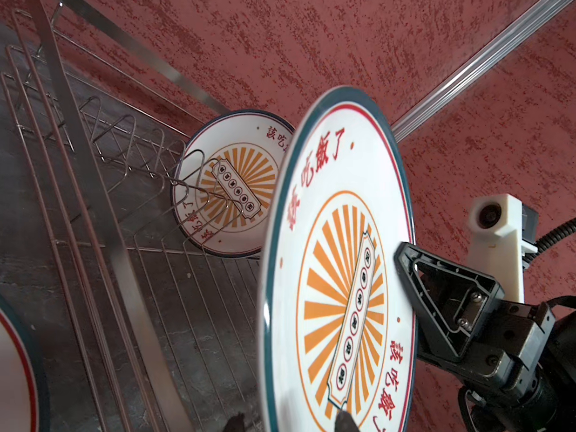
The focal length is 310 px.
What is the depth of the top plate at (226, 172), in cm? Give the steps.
Actual span ≈ 17.5 cm
Edges: (207, 250), (246, 110)
Apparent span = √((246 - 207)² + (250 - 110)²) = 145 px
Distance from the camera = focal length · actual span / apparent span = 310 · 17.5 / 145 = 37.4 cm
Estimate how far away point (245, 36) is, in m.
0.49
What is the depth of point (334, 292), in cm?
14.1
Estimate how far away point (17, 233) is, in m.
0.24
